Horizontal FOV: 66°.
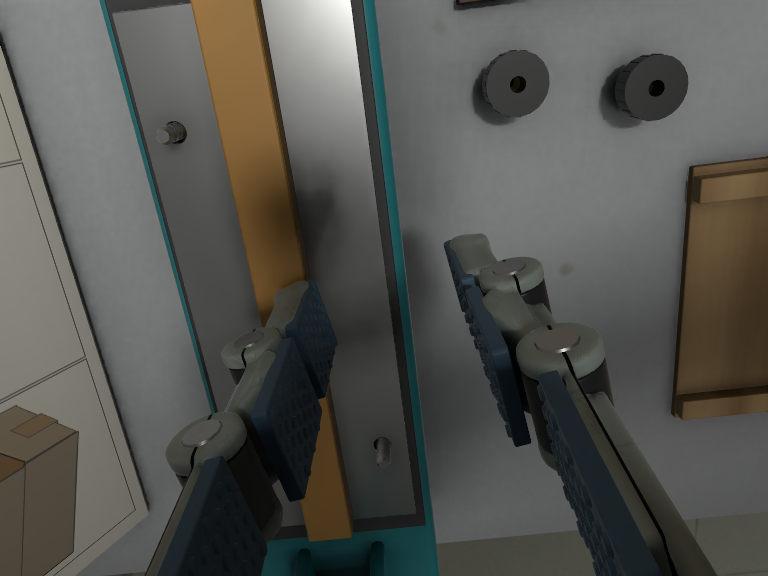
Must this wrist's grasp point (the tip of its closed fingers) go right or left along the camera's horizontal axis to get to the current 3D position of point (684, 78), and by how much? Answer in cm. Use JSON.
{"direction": "right", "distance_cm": 12.2}

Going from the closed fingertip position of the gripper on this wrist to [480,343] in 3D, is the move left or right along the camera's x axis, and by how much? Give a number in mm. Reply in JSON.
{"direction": "right", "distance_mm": 19}

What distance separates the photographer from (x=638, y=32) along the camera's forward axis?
257 millimetres

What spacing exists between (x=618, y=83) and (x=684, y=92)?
2.6 cm

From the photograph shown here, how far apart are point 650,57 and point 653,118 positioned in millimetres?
25

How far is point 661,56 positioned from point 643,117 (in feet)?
0.079

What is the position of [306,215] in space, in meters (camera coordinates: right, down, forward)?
(-0.029, -0.027, 0.217)

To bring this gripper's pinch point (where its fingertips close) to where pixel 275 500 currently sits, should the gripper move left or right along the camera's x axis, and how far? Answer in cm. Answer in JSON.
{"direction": "left", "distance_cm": 2.5}

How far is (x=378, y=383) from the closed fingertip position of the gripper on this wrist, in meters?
0.079

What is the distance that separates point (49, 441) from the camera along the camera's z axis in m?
0.290

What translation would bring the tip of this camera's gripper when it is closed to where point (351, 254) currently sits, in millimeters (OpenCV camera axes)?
(-14, -23, 53)

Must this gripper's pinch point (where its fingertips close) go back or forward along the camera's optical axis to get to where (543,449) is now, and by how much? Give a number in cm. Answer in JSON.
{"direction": "back", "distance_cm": 5.3}

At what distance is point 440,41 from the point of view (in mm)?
258

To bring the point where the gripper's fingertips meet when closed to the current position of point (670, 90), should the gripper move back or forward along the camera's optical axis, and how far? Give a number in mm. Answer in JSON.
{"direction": "forward", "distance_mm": 73}

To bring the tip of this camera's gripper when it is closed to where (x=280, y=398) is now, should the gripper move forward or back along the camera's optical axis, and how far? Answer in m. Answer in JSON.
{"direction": "back", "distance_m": 0.040}

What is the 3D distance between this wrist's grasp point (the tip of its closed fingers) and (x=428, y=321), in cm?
14.0

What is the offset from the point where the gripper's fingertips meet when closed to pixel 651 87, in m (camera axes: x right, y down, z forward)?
(0.114, -0.097, 0.084)

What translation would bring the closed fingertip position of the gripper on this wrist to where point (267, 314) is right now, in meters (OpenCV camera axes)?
(-0.045, 0.000, 0.050)

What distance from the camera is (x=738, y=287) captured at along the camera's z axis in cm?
29.7

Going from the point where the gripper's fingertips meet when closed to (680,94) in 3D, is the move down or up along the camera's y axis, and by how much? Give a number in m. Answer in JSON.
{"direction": "up", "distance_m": 0.090}
